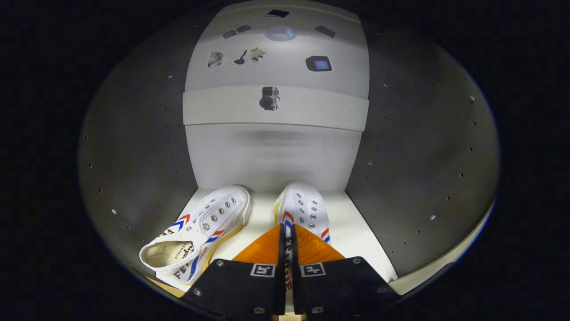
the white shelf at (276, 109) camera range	8.0in
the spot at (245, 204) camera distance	8.3in
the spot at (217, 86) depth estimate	6.9in
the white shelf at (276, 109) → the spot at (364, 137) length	6.3in
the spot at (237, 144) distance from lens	8.8in
